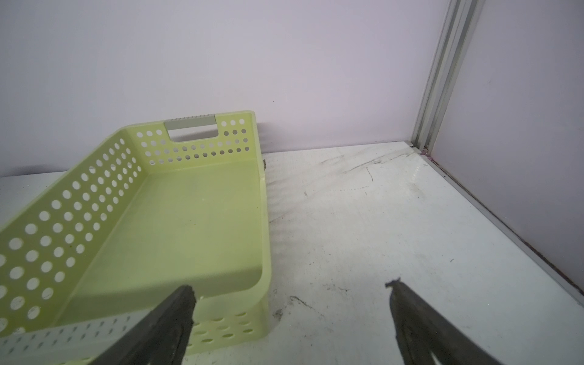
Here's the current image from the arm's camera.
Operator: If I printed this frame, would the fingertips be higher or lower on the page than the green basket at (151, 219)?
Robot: lower
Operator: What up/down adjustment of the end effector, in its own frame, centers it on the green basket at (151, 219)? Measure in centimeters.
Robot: 8.0 cm down
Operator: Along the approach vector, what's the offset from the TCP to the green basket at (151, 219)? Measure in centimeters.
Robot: approximately 15.6 cm
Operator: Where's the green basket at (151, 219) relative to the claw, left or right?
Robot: left
